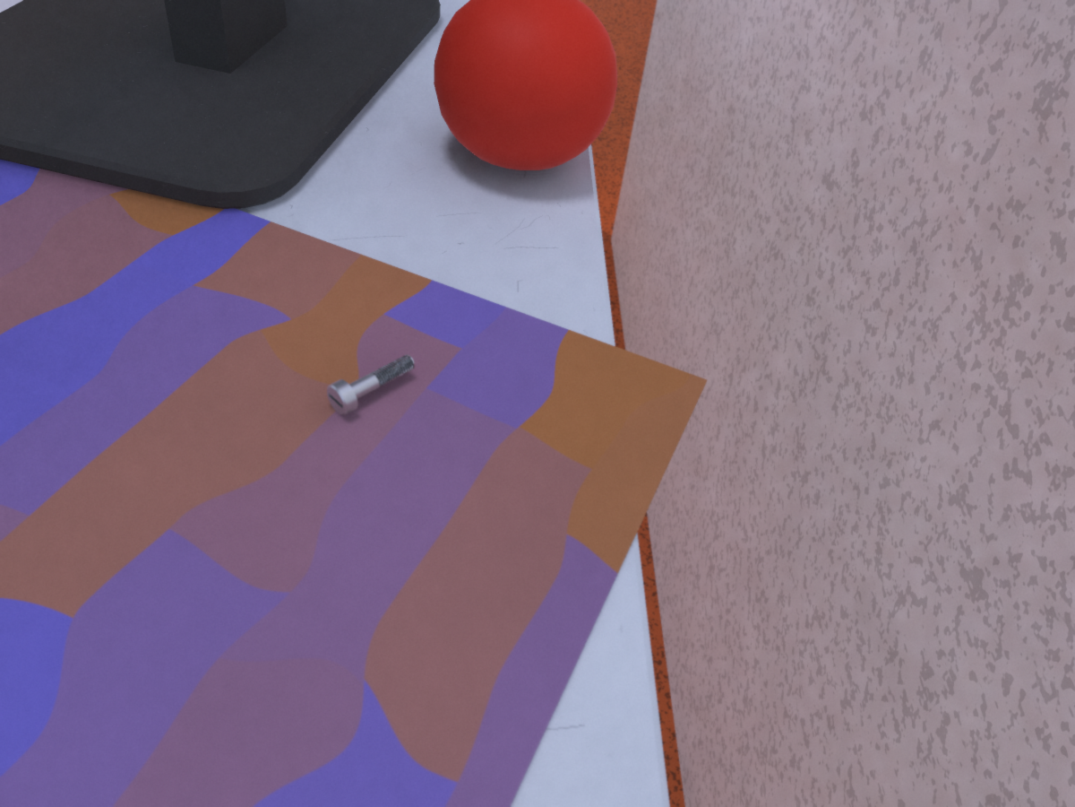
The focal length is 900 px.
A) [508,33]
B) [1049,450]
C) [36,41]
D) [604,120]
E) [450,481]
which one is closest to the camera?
[450,481]

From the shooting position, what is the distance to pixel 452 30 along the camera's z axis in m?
0.33

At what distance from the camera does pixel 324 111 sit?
0.36m

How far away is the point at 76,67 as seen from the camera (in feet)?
1.20

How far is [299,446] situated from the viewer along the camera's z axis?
0.25 metres

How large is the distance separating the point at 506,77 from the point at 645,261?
1.10 m

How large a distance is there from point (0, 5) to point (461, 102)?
256 millimetres

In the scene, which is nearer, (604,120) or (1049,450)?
(604,120)

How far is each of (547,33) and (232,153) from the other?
4.86 inches

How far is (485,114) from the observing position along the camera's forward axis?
0.33 m

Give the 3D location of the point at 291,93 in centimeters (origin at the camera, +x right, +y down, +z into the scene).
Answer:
(-10.1, -12.7, 37.0)

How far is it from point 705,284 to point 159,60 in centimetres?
74.4

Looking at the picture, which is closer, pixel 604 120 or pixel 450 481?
pixel 450 481

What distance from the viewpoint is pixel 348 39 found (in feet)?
1.35

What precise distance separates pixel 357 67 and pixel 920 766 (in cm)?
47.2

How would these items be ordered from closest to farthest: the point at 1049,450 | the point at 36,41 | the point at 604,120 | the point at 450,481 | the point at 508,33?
the point at 450,481
the point at 508,33
the point at 604,120
the point at 36,41
the point at 1049,450

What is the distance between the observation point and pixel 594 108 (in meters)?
0.34

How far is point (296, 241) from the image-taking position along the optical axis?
0.31 meters

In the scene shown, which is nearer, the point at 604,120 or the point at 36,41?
the point at 604,120

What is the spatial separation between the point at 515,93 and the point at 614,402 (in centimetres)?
12.4

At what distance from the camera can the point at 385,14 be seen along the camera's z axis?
1.434 ft

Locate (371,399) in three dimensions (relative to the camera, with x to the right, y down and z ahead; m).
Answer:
(-0.049, -0.001, 0.263)

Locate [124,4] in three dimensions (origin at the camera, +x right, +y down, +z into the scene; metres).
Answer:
(-0.190, -0.184, 0.415)
